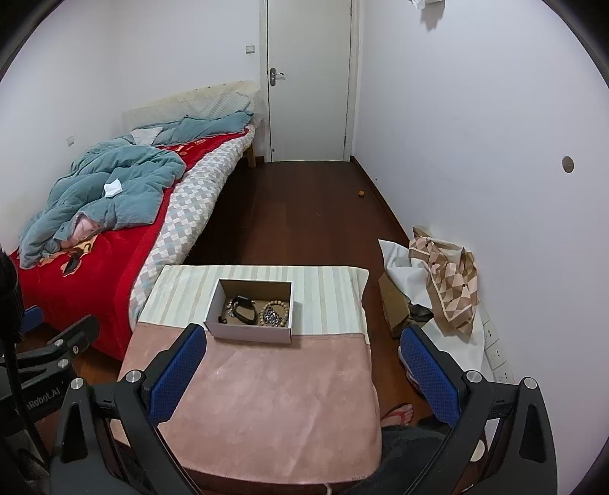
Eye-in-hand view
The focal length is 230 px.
distance from the rumpled teal quilt @ (110, 198) to the white door @ (308, 80): 2.03 m
deeper object, point (282, 229) vs point (318, 267): Point (282, 229)
farther from viewpoint the bed @ (114, 251) vs the rumpled teal quilt @ (110, 198): The rumpled teal quilt
est. distance point (313, 85) to the patterned scarf @ (449, 282): 2.14 m
distance camera to point (332, 193): 1.91 m
